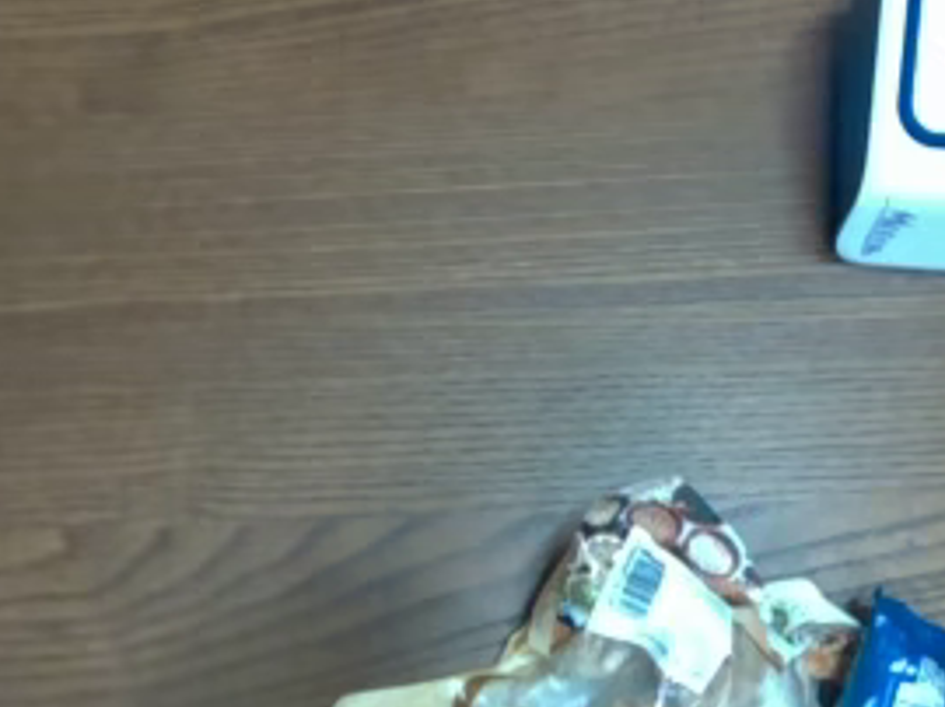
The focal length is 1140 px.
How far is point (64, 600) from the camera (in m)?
0.430
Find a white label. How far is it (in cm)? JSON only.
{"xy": [656, 614], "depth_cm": 40.2}
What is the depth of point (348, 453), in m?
0.446
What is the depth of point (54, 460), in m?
0.441
